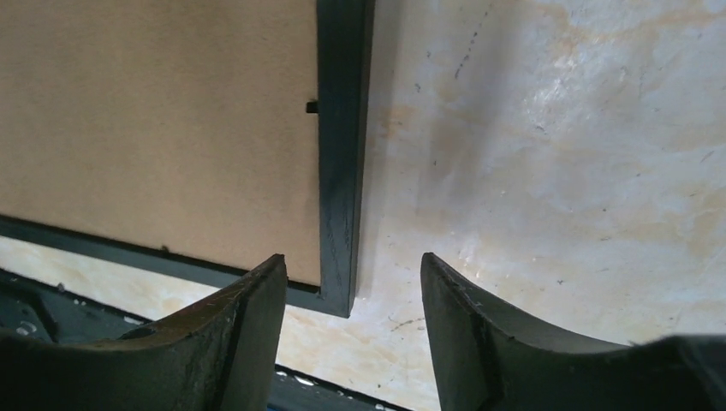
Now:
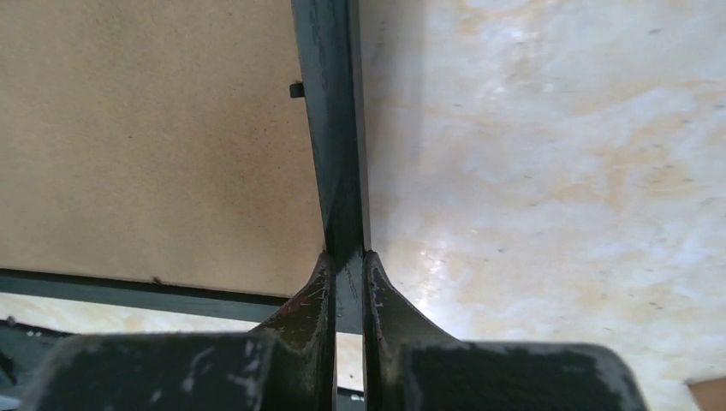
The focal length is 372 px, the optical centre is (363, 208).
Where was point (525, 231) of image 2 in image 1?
[590, 265]
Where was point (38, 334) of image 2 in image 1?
[83, 303]
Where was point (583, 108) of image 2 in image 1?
[682, 143]
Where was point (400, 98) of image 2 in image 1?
[478, 114]
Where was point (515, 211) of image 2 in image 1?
[584, 243]
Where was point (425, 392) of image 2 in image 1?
on the gripper
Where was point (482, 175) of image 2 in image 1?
[554, 202]
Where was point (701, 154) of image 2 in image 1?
out of view
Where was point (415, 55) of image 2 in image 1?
[503, 71]
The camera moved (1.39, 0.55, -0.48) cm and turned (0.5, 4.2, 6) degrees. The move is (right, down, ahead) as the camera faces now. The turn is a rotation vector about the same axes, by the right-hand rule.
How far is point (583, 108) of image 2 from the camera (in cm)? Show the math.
Same point in image 1: (682, 143)
Lens distortion: small
Corrected for the turn = (682, 143) rotated by (-0.5, -4.2, -6) degrees = (629, 120)
Disparity in x = 629 - 583 = 46 px
Pixels from centre = 629 - 363 = 266 px
Depth = (focal length · move right - pixels from centre · move ahead) / disparity = (372 · 1.39 - 266 · (-0.48)) / 46 = (517.08 - (-127.68)) / 46 = 644.76 / 46 = 14.0 cm
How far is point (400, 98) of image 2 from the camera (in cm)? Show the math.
Same point in image 1: (478, 114)
Lens distortion: small
Corrected for the turn = (478, 114) rotated by (-0.5, -4.2, -6) degrees = (439, 109)
Disparity in x = 439 - 400 = 39 px
Pixels from centre = 439 - 363 = 76 px
Depth = (focal length · move right - pixels from centre · move ahead) / disparity = (372 · 1.39 - 76 · (-0.48)) / 39 = (517.08 - (-36.48)) / 39 = 553.56 / 39 = 14.2 cm
